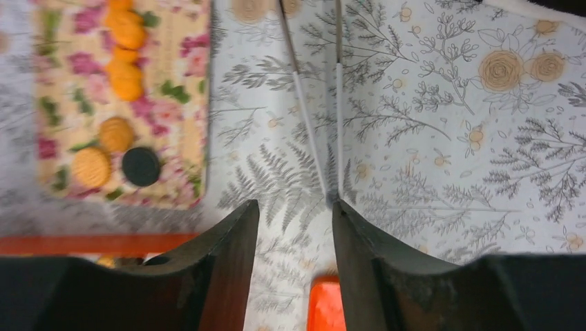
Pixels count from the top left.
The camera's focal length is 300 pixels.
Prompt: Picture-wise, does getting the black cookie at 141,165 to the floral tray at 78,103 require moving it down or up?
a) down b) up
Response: b

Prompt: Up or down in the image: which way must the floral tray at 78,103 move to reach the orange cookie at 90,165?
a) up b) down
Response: b

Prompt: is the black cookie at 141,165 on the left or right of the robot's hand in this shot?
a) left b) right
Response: a

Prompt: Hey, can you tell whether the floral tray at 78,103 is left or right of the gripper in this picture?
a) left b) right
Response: a

